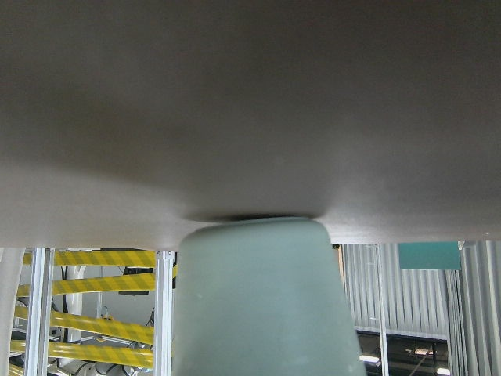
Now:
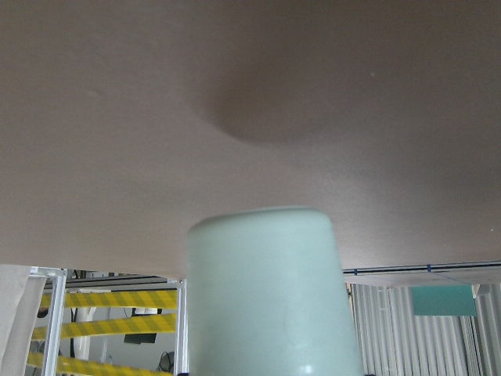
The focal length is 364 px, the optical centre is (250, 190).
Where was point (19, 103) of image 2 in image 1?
out of view
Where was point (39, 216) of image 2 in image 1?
out of view
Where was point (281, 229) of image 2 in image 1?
moved
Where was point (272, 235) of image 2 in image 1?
moved
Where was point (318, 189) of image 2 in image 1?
hidden
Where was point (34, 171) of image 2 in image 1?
out of view
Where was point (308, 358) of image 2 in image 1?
moved
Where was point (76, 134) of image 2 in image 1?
out of view
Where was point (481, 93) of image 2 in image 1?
out of view
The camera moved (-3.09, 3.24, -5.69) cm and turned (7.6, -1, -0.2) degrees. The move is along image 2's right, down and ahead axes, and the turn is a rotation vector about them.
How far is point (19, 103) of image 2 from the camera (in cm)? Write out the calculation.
Same point in image 1: out of view, so can't triangulate
Depth by eye ≈ 11.8 cm
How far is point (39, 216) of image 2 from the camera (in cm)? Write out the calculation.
Same point in image 1: out of view, so can't triangulate
Depth by eye ≈ 27.9 cm
